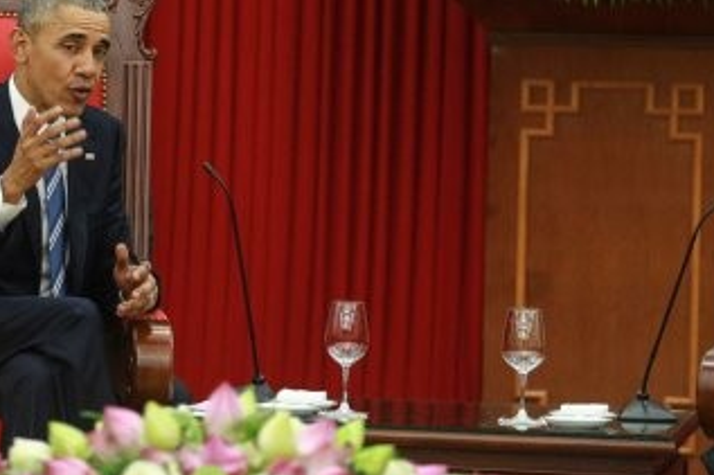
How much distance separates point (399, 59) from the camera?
13985 millimetres

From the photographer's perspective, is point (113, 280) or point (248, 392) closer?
point (248, 392)

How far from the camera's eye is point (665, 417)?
9.65 m

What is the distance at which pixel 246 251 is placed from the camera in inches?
558

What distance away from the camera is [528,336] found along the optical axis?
9436 mm

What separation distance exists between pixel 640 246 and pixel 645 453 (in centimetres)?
288

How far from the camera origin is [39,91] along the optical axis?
992 centimetres

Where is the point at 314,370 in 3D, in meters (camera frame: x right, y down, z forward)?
(-0.10, 0.32, 14.02)

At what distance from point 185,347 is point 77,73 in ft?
14.3

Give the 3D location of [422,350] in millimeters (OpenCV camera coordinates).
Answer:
(156, 270, 13968)

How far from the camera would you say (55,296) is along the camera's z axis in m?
9.85

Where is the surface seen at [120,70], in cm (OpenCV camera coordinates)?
(-42, -30, 1040)

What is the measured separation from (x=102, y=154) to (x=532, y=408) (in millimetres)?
1030

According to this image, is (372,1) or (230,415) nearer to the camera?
(230,415)

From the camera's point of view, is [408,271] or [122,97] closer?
[122,97]

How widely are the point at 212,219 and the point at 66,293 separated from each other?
13.6 ft

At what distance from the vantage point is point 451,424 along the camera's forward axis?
9577 millimetres

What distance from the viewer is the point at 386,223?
14008 millimetres

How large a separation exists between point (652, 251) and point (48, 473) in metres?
6.01

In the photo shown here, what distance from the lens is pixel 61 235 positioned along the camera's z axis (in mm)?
9940

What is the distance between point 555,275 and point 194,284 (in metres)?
2.22

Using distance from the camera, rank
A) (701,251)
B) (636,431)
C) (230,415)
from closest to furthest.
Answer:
(230,415) < (636,431) < (701,251)

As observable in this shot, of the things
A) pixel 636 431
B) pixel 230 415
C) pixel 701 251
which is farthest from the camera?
pixel 701 251
